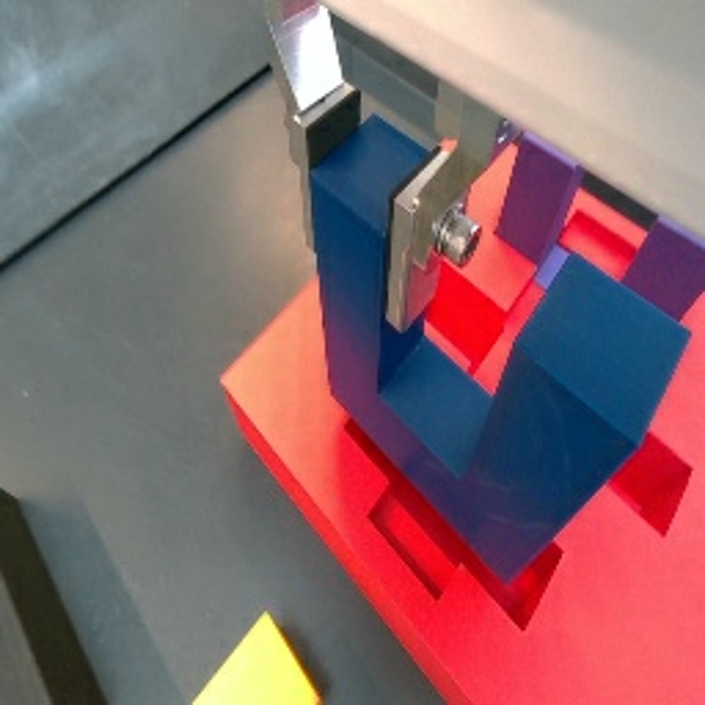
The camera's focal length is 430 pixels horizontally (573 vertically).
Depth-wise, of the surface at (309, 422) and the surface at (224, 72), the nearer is the surface at (309, 422).
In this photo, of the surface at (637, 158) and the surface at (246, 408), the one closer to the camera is the surface at (637, 158).
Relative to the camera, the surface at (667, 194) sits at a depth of 6 cm.
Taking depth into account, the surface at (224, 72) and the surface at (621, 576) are 43 cm apart.
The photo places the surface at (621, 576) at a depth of 18 cm.
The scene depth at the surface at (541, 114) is 7 cm.
